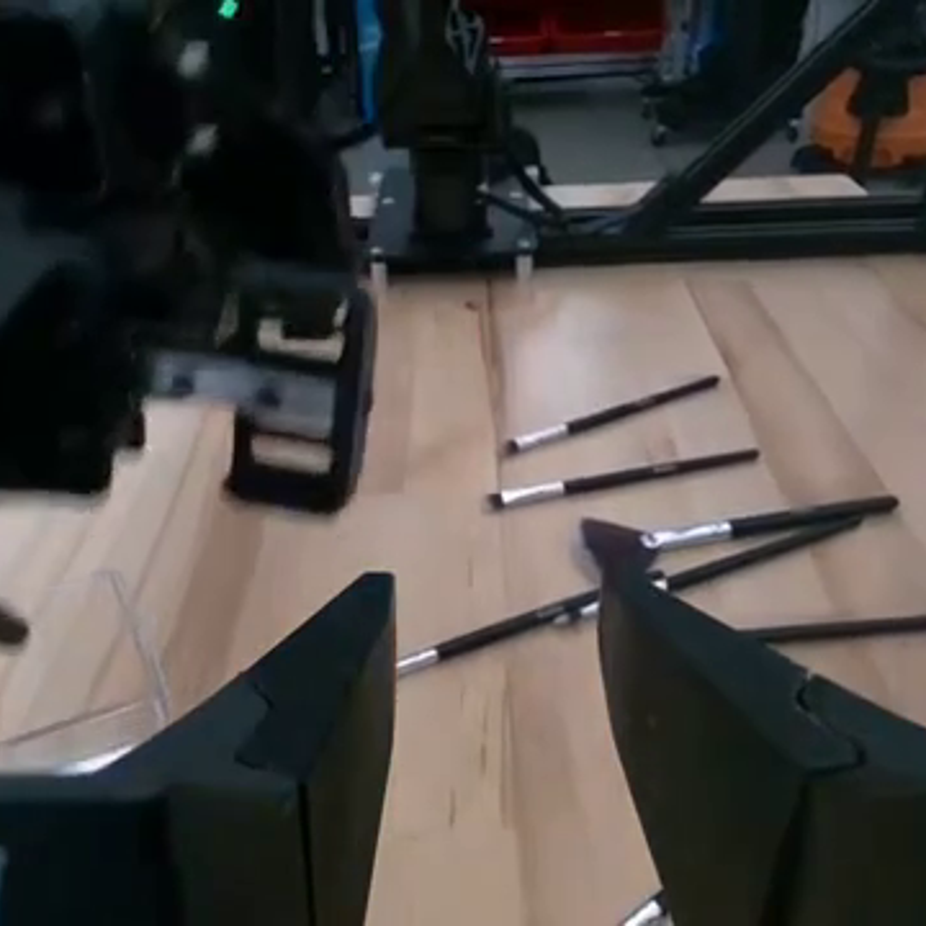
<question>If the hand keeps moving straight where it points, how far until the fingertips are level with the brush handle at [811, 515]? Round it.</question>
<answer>10 in</answer>
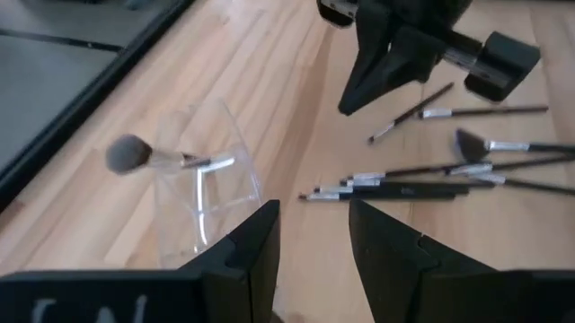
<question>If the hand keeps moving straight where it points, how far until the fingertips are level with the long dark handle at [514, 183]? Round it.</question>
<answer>6 in</answer>
